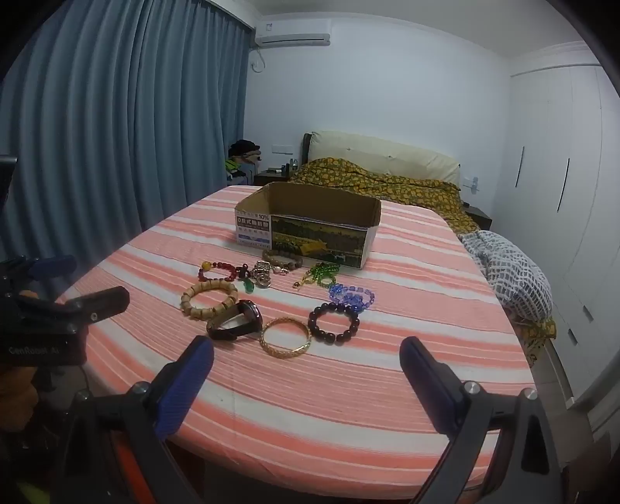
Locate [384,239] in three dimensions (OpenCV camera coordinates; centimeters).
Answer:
(19.8, -7.3, 57.4)

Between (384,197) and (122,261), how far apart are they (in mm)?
2006

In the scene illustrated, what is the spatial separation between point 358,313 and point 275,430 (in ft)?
0.69

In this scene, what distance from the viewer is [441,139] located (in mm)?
2008

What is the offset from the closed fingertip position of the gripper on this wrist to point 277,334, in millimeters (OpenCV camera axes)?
(-38, 52, 178)

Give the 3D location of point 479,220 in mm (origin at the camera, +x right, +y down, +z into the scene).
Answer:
(1919, -518, 2067)

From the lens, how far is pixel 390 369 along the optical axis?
264 mm

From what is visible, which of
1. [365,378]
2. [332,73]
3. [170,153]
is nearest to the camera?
[365,378]

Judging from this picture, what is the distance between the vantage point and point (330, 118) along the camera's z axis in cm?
222.0

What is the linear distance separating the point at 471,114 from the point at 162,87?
2.96m

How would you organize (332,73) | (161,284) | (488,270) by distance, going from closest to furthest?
(161,284), (488,270), (332,73)

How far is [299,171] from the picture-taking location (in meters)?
2.28

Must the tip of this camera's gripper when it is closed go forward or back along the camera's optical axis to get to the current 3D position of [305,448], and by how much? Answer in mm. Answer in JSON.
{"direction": "forward", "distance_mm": 51}

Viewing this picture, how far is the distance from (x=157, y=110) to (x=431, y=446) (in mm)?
2019

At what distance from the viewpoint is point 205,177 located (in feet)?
6.11

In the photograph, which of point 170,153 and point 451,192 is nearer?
point 170,153

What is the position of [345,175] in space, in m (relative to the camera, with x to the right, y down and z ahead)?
(0.383, -0.872, 2.118)

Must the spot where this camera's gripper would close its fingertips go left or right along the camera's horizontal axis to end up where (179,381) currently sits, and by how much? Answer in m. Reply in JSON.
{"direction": "left", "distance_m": 0.053}

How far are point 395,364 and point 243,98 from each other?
2999 mm

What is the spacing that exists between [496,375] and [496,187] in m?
2.97

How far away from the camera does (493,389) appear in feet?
0.71

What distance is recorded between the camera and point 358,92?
198.6 cm

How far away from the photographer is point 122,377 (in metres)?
0.21

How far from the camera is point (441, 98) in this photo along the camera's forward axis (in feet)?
5.78

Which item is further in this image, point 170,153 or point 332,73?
point 332,73

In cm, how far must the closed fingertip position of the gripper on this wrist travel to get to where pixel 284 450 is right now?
14.6
